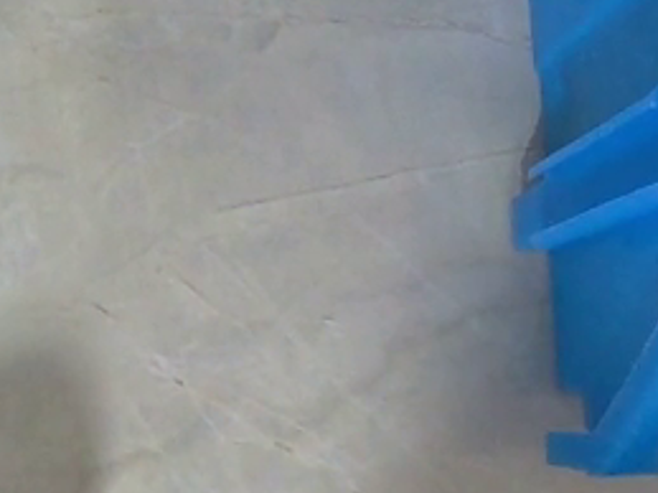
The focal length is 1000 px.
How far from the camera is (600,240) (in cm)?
24.4

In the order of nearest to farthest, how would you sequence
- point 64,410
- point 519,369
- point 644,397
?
1. point 644,397
2. point 64,410
3. point 519,369

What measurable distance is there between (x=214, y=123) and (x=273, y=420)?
8.2 centimetres

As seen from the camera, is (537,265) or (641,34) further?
(537,265)

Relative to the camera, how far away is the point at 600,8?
0.24 metres

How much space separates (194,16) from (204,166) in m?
0.04

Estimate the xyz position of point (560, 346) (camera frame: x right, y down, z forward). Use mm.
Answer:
(66, 28, 281)

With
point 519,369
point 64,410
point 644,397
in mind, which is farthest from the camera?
point 519,369

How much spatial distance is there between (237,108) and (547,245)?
0.310ft

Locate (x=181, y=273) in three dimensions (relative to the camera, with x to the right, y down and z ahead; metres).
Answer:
(-0.039, 0.007, 0.271)

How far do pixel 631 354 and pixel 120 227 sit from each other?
0.445ft

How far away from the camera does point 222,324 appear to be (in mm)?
271

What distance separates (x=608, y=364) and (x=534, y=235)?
0.142ft

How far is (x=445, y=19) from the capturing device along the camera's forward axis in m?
0.29

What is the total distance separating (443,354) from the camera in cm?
28.0

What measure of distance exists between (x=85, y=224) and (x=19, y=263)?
0.02 metres

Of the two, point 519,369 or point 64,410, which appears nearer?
point 64,410

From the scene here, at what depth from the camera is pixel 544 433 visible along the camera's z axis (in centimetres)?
28.1

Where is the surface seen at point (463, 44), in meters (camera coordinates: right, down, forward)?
(0.040, -0.060, 0.294)

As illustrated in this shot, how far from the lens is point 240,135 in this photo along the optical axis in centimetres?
27.9

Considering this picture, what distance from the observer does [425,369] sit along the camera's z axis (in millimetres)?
278

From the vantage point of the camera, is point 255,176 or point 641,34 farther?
point 255,176

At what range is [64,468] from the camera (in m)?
0.26
